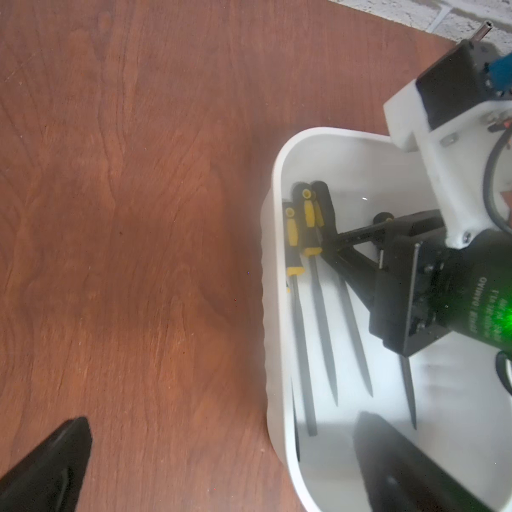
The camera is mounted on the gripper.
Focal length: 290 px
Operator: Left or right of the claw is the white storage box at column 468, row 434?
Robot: Right
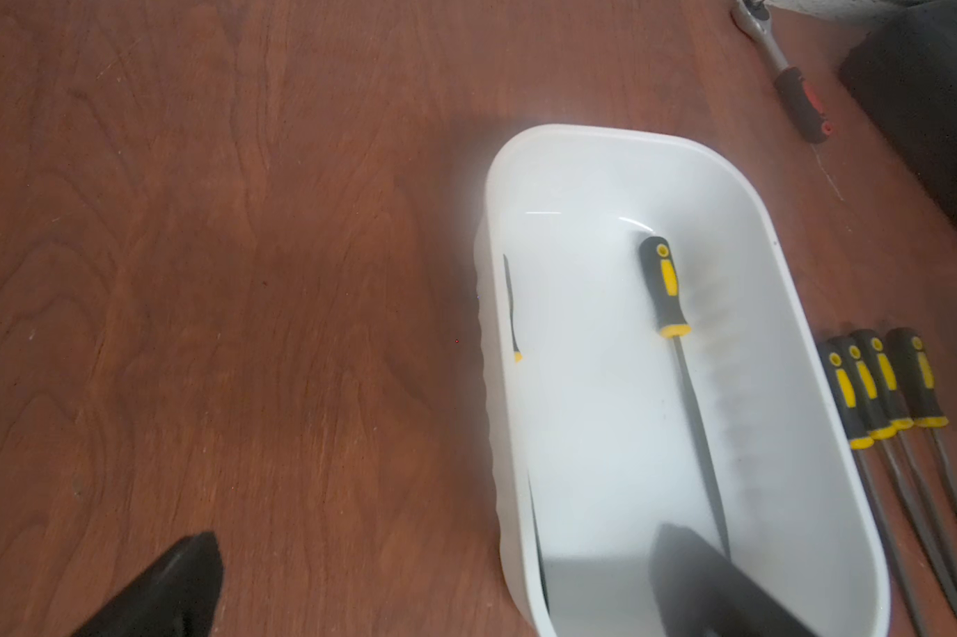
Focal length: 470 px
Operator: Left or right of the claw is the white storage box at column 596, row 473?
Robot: Right
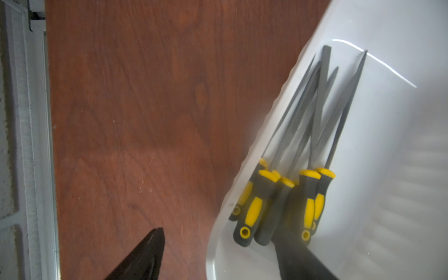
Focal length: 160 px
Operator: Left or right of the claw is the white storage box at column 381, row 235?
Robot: Right
